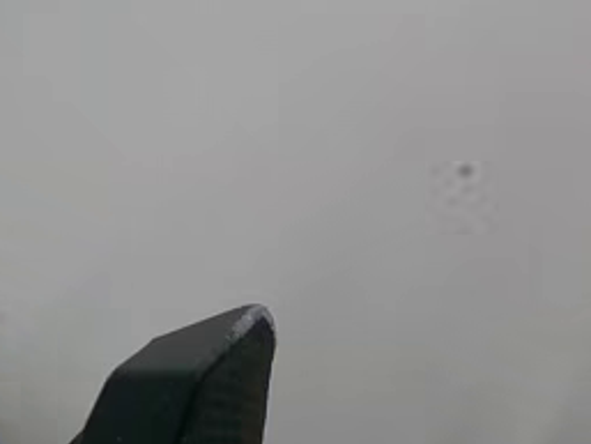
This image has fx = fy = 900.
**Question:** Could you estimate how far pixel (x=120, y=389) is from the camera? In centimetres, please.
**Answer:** Approx. 7.8 centimetres.

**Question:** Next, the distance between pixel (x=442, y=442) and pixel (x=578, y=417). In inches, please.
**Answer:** Approx. 0.9 inches.

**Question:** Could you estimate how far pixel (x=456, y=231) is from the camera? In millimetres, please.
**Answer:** Approx. 170 millimetres.

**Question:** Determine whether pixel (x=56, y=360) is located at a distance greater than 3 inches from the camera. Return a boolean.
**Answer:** True

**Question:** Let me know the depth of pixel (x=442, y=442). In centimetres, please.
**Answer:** Approx. 14.5 centimetres.

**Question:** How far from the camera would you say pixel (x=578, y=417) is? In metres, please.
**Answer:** Approx. 0.146 metres.

